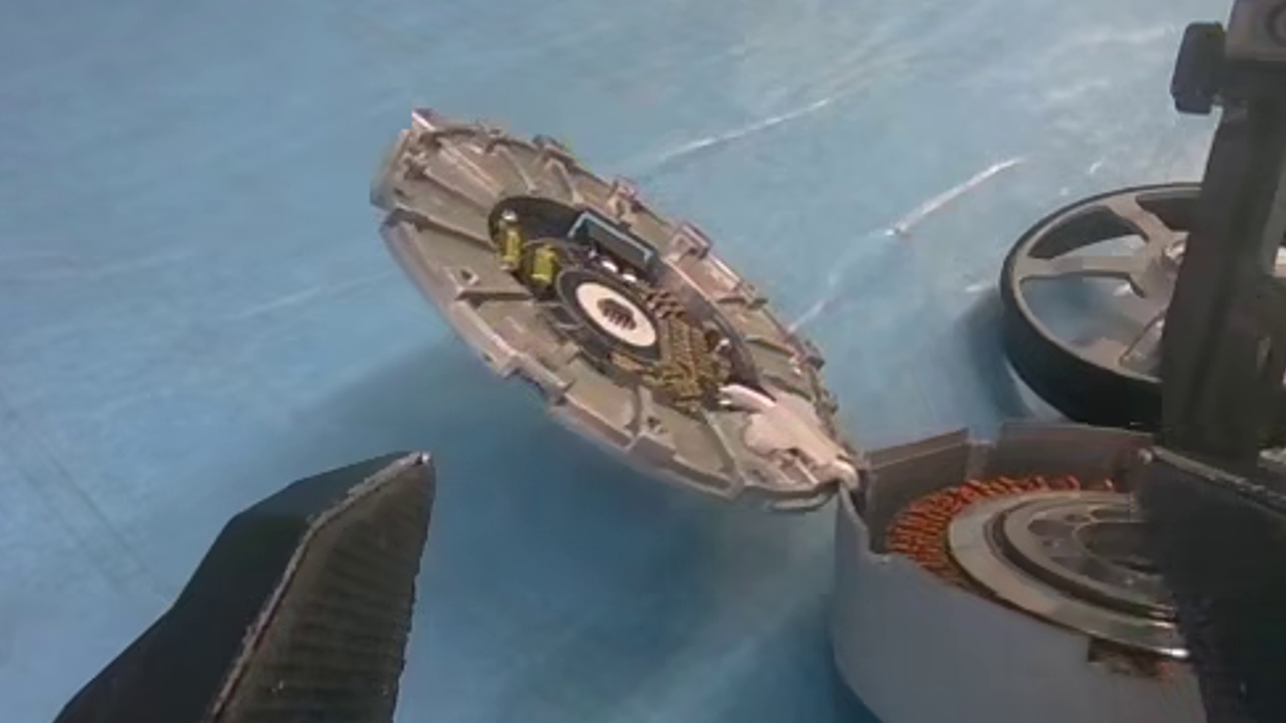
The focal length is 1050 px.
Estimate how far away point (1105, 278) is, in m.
0.234
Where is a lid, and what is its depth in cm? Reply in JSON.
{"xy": [579, 291], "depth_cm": 16.8}
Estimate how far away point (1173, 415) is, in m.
0.159
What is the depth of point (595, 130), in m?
0.300
